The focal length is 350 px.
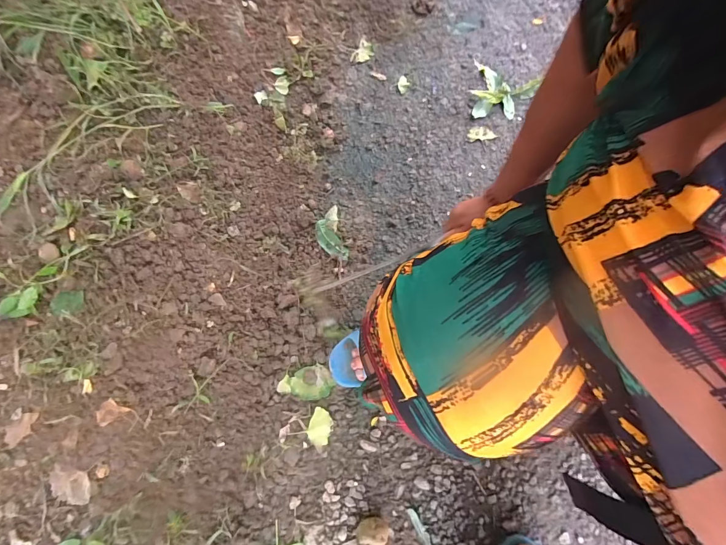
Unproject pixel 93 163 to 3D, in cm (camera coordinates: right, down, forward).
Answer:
(-43.2, -17.6, 56.7)

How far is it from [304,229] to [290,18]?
0.469 meters

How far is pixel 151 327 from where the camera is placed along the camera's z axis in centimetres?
55.4

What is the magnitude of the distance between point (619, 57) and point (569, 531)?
613 mm

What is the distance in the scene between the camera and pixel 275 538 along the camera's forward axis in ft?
1.651

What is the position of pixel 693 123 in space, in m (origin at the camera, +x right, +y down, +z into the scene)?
(0.127, -0.057, 0.136)

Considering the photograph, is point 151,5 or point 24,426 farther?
point 151,5

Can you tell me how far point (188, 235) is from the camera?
1.931 ft

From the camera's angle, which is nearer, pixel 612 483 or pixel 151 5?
pixel 612 483

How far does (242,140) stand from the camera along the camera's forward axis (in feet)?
2.191

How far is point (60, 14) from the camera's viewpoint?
0.565m

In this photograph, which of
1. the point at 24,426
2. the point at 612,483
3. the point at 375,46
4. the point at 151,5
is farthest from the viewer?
the point at 375,46

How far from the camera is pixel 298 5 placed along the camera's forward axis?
0.787 metres

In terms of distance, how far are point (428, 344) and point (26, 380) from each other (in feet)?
1.940

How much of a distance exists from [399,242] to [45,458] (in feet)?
2.008

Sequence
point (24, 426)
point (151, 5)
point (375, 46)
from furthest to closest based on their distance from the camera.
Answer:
point (375, 46), point (151, 5), point (24, 426)

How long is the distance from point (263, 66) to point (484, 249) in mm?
711

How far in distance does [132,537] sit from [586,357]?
621 mm

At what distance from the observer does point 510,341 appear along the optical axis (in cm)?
16.8

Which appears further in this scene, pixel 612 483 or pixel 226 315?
pixel 226 315

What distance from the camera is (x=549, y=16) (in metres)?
0.832

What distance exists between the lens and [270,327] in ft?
1.908

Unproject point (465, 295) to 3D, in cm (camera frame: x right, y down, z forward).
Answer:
(5.2, 1.2, 17.9)
